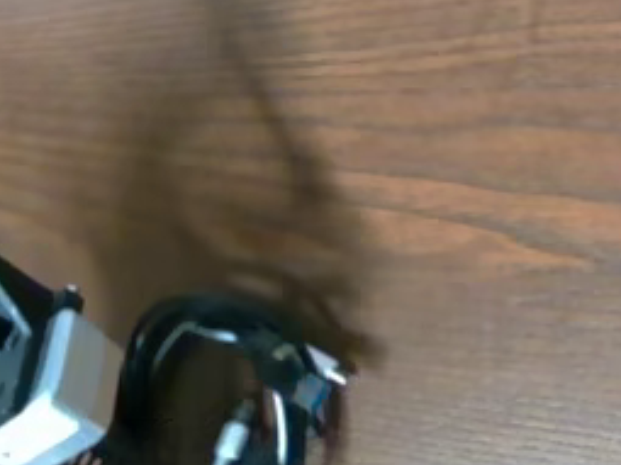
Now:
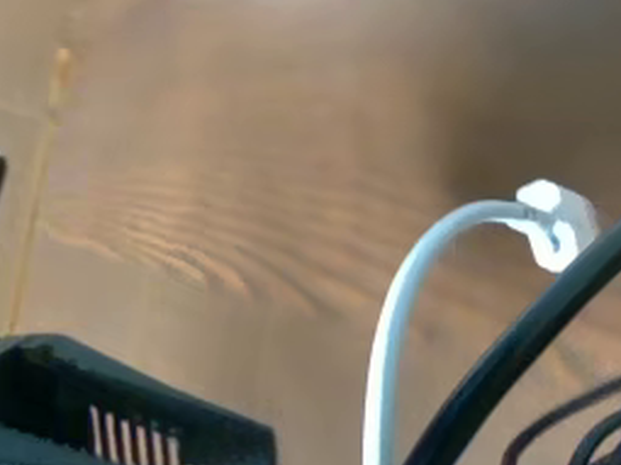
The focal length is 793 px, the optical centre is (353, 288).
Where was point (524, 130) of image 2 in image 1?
[140, 64]
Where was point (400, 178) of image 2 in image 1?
[45, 114]
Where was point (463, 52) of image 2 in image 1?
[92, 6]
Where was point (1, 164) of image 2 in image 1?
moved
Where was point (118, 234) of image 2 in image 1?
out of view
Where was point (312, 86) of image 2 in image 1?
out of view
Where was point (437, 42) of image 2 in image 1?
out of view
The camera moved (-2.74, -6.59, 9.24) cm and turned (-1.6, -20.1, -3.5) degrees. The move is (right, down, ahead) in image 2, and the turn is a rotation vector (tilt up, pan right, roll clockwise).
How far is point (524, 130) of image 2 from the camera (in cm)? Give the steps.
Same point in image 1: (140, 64)
Lens distortion: small
With the camera's turn undone = (140, 64) rotated by (1.6, 20.1, 3.5) degrees = (437, 42)
Disparity in y = 42 - 130 = -88 px
Pixels from centre = 42 - 288 = -246 px
Depth = (focal length · move down - pixels from centre · move ahead) / disparity = (793 · (-6.59) - (-246) · 9.24) / (-88) = (-5225.87 - (-2273.04)) / (-88) = -2952.83 / (-88) = 33.6 cm
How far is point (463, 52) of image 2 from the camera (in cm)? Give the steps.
Same point in image 1: (92, 6)
Lens distortion: small
With the camera's turn undone = (92, 6) rotated by (1.6, 20.1, 3.5) degrees = (395, -12)
Disparity in x = 395 - 463 = -68 px
Pixels from centre = 395 - 353 = 42 px
Depth = (focal length · move right - pixels from centre · move ahead) / disparity = (793 · (-2.74) - 42 · 9.24) / (-68) = (-2172.82 - 388.08) / (-68) = -2560.9 / (-68) = 37.7 cm
